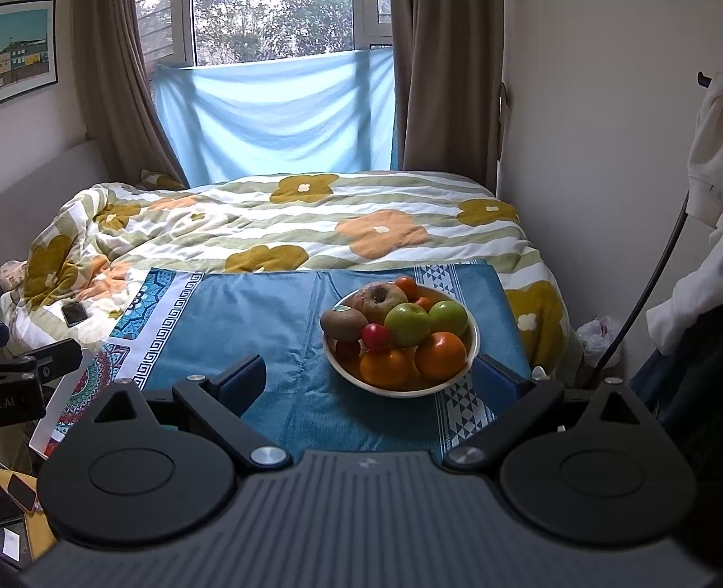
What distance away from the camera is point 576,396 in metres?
0.078

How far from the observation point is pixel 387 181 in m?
1.364

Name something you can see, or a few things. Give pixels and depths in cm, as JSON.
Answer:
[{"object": "small shiny red fruit", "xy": [376, 337], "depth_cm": 37.3}, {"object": "smooth blue cloth", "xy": [253, 326], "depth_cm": 48.4}, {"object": "fuzzy brown kiwi", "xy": [344, 324], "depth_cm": 39.7}, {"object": "small orange-red fruit", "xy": [406, 287], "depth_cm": 47.3}]

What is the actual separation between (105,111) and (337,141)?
1379 millimetres

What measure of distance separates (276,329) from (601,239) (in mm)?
924

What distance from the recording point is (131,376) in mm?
390

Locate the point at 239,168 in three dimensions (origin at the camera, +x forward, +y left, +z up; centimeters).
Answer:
(171.0, 69.6, 60.6)

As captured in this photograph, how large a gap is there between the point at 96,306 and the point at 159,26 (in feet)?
5.031

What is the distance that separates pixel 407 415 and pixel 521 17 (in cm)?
152.4

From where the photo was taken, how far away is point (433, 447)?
0.325 metres

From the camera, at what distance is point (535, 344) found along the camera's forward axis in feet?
2.277

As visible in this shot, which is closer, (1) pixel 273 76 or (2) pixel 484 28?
(2) pixel 484 28

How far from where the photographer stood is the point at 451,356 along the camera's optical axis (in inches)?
14.48

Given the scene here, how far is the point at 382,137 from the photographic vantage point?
168.4cm

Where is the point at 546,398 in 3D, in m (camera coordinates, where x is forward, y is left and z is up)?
(0.075, -0.048, -0.032)

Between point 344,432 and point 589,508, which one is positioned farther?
point 344,432

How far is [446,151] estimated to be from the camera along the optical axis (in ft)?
5.111

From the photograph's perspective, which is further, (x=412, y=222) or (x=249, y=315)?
(x=412, y=222)
